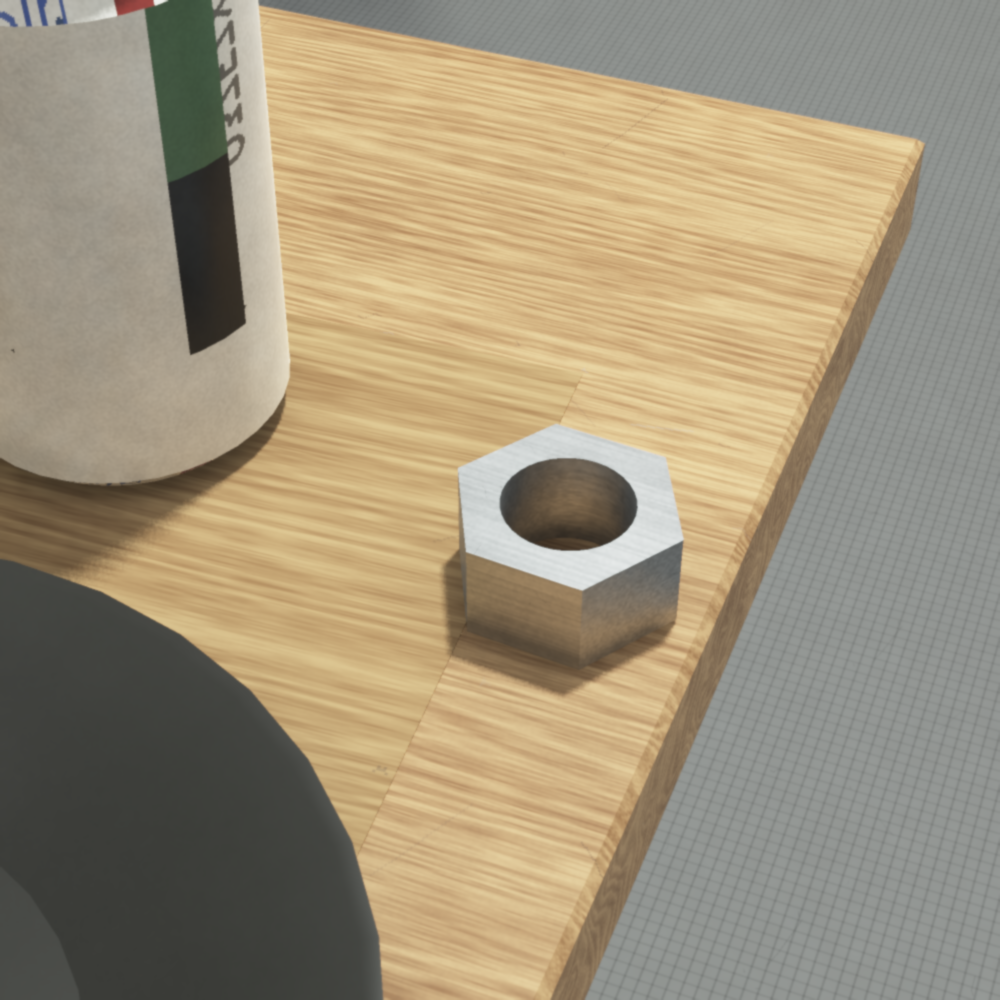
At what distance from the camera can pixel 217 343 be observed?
37.0 cm

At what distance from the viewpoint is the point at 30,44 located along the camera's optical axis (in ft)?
1.038

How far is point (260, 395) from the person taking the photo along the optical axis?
38.8 cm

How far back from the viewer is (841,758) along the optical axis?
1565 millimetres

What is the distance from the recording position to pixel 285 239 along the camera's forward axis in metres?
0.452

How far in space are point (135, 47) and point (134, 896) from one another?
0.136 m

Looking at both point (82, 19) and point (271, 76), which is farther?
point (271, 76)

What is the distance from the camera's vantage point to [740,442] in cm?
39.9

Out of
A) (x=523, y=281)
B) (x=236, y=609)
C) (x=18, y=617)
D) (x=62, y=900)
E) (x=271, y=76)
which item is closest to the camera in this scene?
(x=62, y=900)

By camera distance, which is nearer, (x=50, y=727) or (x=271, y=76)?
(x=50, y=727)

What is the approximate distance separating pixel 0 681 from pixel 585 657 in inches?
3.98

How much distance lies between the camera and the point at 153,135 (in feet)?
1.095

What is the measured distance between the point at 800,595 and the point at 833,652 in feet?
0.230

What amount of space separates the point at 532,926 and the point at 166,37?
0.156 meters

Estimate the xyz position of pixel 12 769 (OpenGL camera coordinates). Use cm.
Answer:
(-8.0, -4.4, -32.4)

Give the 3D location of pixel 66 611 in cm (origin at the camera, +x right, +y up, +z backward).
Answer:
(-7.4, -1.9, -33.7)

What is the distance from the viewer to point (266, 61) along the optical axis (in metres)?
0.510

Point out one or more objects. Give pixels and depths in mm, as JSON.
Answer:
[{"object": "nut", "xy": [568, 587], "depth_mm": 340}]
